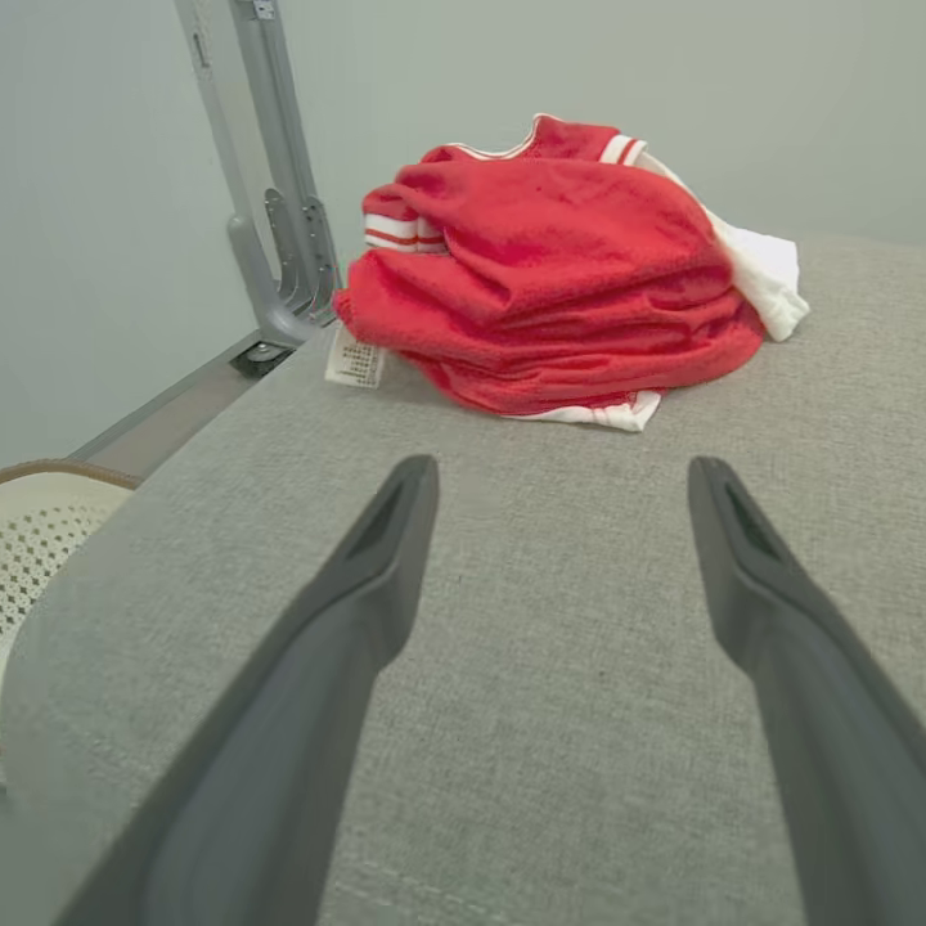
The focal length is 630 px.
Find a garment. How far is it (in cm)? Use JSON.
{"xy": [549, 281], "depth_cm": 25.9}
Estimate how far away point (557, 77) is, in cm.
75.2
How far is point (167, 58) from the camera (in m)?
0.721
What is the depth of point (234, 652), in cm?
20.6
